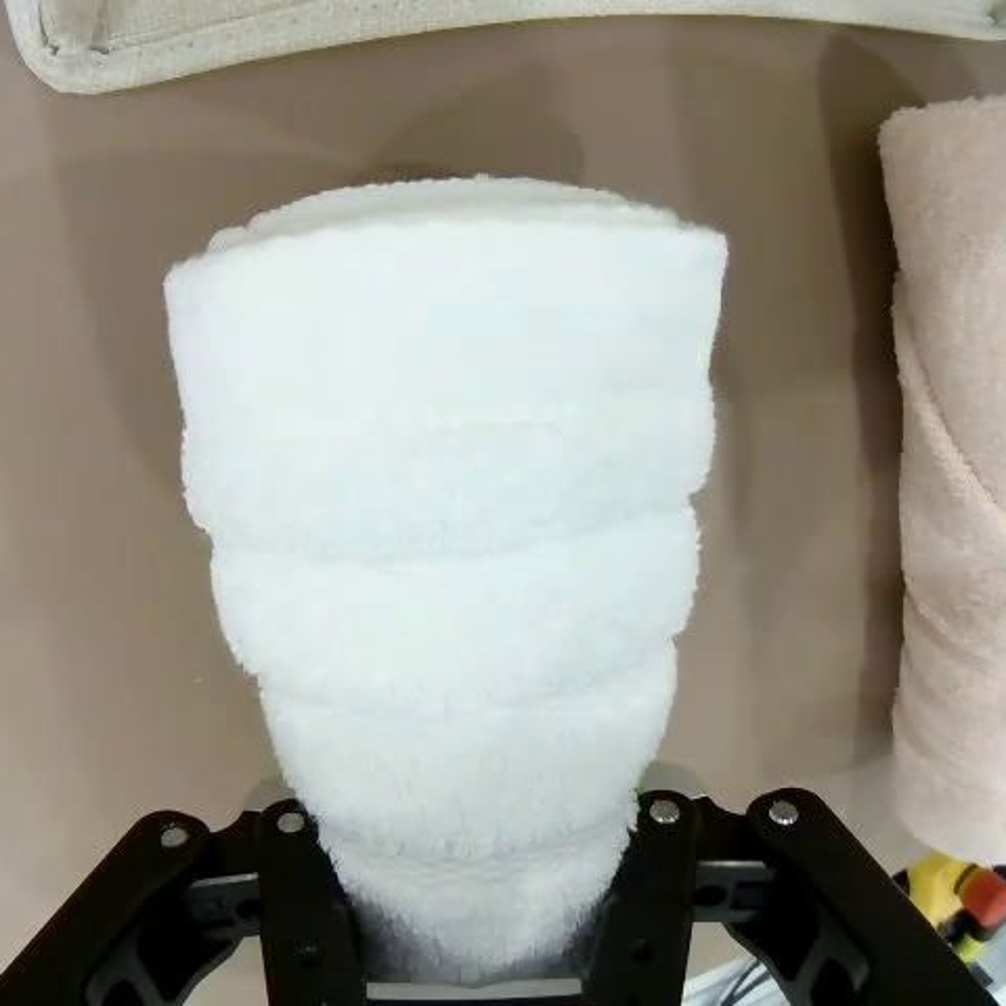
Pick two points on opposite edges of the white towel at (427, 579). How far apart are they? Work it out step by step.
Actual size ≈ 5.9 cm
Opposite edges: (212, 579), (696, 579)
Apparent size = 696 − 212 = 484 px
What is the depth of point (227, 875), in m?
0.096
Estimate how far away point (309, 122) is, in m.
0.139
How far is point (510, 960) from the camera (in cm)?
9.3
